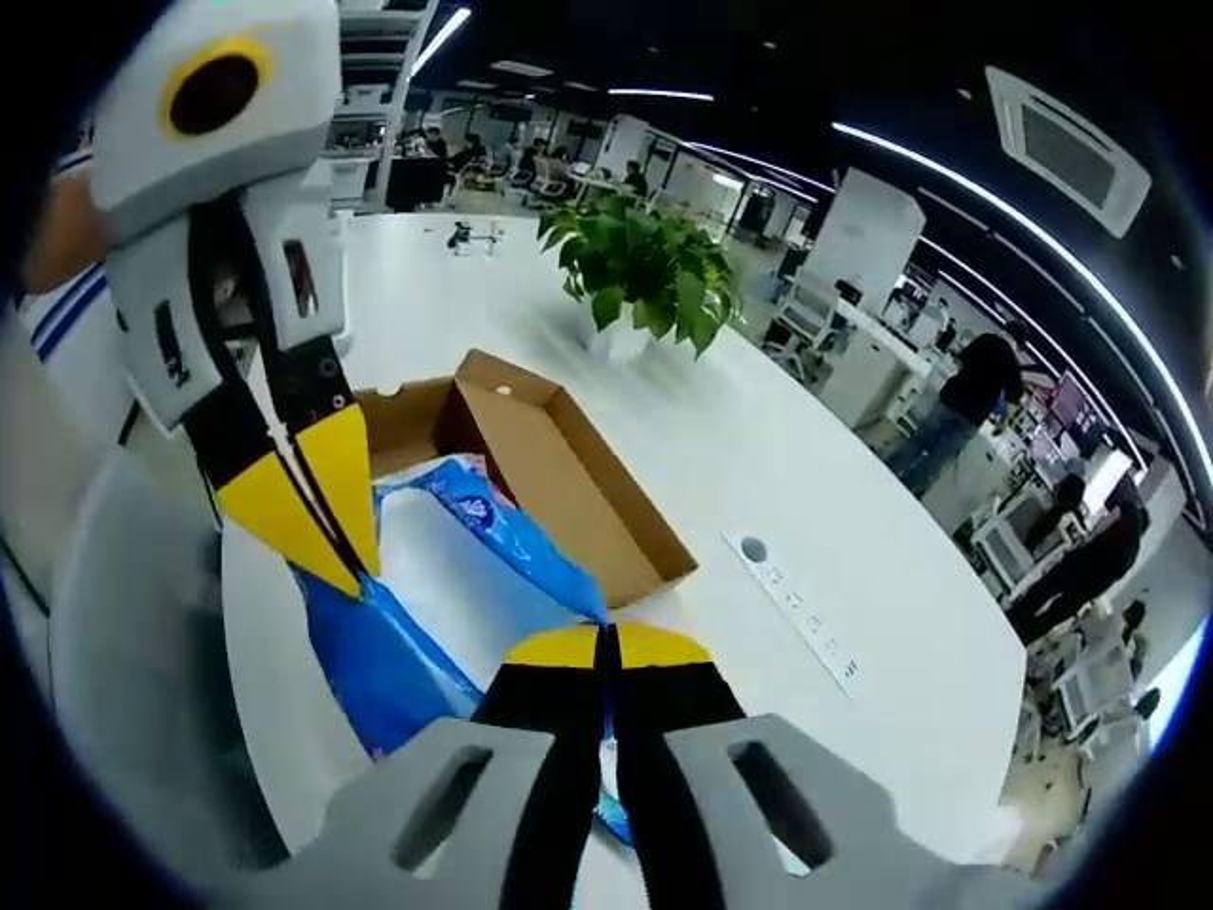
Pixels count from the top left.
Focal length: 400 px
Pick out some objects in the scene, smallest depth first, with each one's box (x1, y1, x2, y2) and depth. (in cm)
- white power strip: [722, 535, 860, 698], 42.5 cm
- brown cardboard box: [356, 351, 697, 609], 44.5 cm
- green potted plant: [538, 193, 741, 358], 58.5 cm
- office chair: [764, 275, 840, 385], 281.8 cm
- office chair: [531, 157, 569, 207], 474.0 cm
- office chair: [483, 159, 516, 190], 501.1 cm

